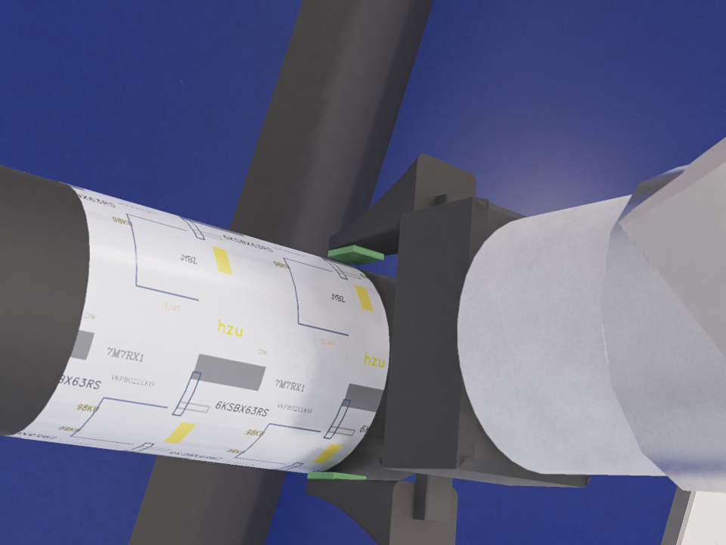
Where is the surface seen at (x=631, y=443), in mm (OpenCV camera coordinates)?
(64, 41, 253)

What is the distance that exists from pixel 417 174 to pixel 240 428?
0.098 meters

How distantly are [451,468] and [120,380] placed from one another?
9.4 cm

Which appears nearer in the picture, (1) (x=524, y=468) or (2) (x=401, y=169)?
(1) (x=524, y=468)

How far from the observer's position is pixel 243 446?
33.5 centimetres

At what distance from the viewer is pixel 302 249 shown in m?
0.601

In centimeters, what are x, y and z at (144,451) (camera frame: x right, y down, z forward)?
(-6.8, 5.5, 32.8)

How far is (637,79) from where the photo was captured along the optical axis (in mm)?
1522

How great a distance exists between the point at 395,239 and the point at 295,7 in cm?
123.0

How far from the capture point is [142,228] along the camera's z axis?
0.309 metres

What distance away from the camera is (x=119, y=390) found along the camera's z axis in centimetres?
29.7

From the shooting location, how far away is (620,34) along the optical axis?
1.526 meters

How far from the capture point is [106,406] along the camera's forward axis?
29.9cm

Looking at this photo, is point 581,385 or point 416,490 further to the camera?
point 416,490

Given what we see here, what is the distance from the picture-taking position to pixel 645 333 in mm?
233

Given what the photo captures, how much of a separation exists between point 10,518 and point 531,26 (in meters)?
1.010

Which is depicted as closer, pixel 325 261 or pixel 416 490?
pixel 416 490

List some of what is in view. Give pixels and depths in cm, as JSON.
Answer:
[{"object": "bottle", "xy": [185, 337], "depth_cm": 30.4}]
